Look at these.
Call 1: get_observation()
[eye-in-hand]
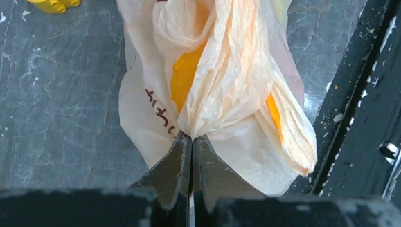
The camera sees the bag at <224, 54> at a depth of 128 mm.
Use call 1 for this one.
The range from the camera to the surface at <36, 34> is 311 mm.
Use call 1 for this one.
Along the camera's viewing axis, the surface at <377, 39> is 332 mm out.
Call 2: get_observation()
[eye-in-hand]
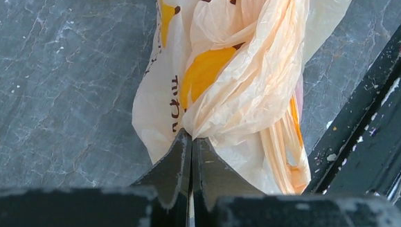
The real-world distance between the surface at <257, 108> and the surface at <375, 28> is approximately 315 mm.
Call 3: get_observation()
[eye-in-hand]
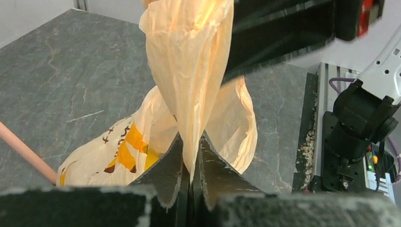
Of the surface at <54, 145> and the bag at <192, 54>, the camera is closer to the bag at <192, 54>.
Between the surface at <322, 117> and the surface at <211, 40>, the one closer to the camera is the surface at <211, 40>.
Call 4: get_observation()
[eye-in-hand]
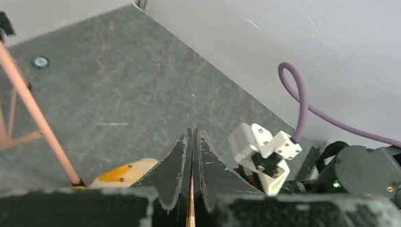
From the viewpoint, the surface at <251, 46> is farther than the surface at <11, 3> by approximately 219 mm.
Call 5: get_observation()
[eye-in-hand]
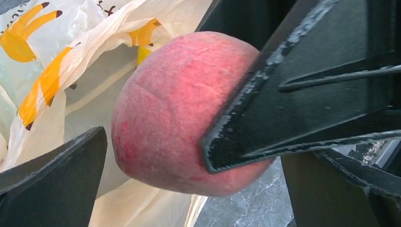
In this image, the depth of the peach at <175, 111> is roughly 104 mm.
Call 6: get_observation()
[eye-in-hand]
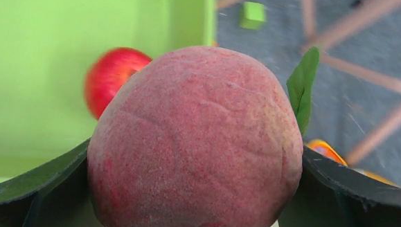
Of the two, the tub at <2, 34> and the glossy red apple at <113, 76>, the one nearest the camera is the glossy red apple.
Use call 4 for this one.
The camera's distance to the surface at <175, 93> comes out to 772 mm.
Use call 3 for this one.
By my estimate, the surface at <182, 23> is 89 mm from the camera.
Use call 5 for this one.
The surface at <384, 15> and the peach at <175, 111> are 76 mm apart.
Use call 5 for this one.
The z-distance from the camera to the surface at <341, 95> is 103 mm.
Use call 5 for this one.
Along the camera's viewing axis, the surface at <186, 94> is 104 mm out.
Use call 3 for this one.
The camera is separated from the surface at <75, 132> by 531 mm.
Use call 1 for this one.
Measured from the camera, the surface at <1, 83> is 308 mm away.
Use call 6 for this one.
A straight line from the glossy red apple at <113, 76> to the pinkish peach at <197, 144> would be 195 mm long.
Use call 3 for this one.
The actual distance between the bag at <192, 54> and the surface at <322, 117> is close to 595 mm.
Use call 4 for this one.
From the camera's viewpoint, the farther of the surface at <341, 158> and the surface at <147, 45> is the surface at <147, 45>.
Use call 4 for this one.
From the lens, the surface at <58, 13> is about 735 mm away.
